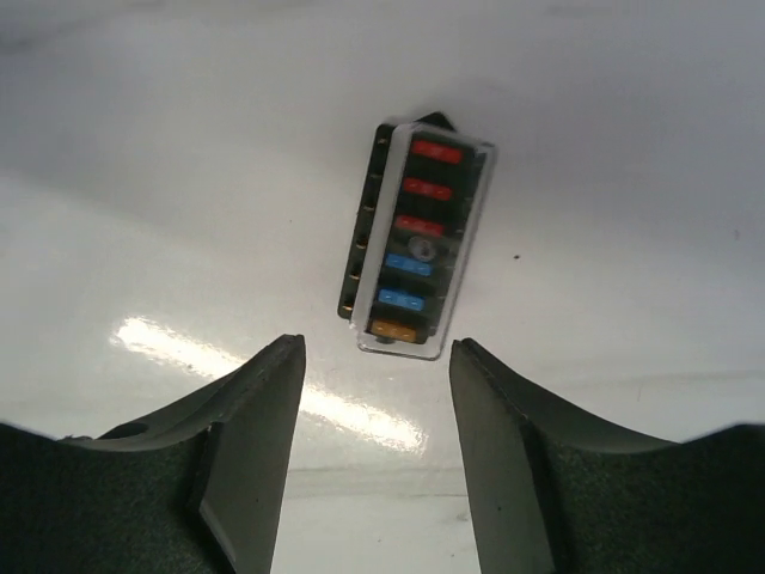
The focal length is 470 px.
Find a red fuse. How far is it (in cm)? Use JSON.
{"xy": [432, 150], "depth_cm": 18.8}
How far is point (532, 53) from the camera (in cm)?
20.8
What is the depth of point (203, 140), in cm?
21.8
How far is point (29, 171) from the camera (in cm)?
22.0
